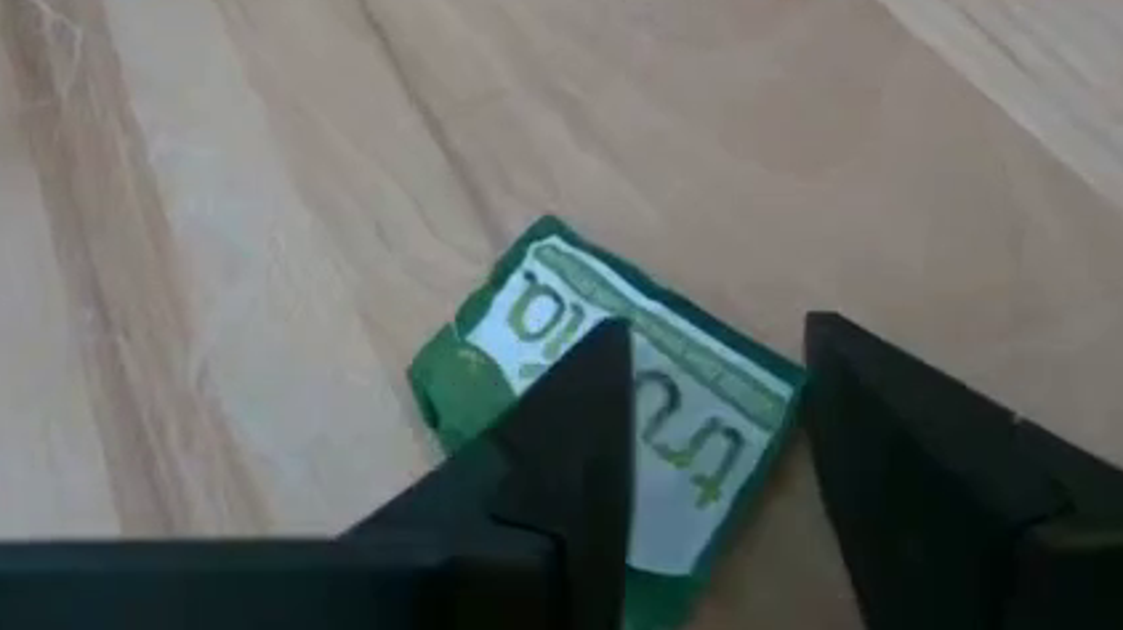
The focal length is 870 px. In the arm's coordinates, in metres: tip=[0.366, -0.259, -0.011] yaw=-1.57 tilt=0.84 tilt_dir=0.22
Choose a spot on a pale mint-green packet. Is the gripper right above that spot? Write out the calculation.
Pale mint-green packet: at (717, 384)
Where the gripper would land: (712, 341)
Offset right in the image ≈ 0.003 m
Offset up in the image ≈ -0.008 m
Image right, in the arm's axes = (cos(yaw), sin(yaw)) = (cos(-1.57), sin(-1.57)) = (0.001, -1.000)
Image up, in the arm's axes = (-sin(yaw), cos(yaw)) = (1.000, 0.001)
Move = offset right × image right + offset up × image up = 0.003 × (0.001, -1.000) + (-0.008) × (1.000, 0.001) = (-0.008, -0.003) m
New position = tip + move = (0.366, -0.259) + (-0.008, -0.003) = (0.358, -0.262) m
Length of the move = √((-0.008)² + (-0.003)²) = 0.009 m
Lined up (within 0.02 m)? 0.009 < 0.02, so yes
